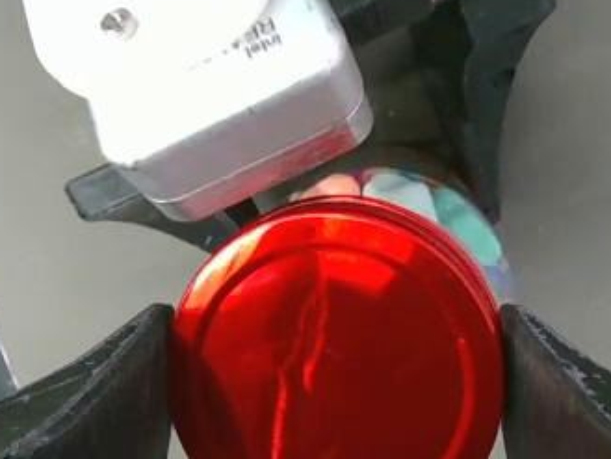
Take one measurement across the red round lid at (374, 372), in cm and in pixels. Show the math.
Physical size ≈ 6.0 cm
Edges: (169, 372), (502, 372)
Size in pixels = 502 − 169 = 333 px
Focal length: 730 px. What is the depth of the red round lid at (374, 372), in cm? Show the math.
Distance = focal length × physical size / size in pixels = 730 × 6.0 / 333 = 13.2 cm
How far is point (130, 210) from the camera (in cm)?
17.4
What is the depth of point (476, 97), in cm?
20.7
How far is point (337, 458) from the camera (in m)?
0.132
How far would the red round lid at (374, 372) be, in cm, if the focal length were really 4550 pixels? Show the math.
Distance = focal length × physical size / size in pixels = 4550 × 6.0 / 333 = 82.0 cm
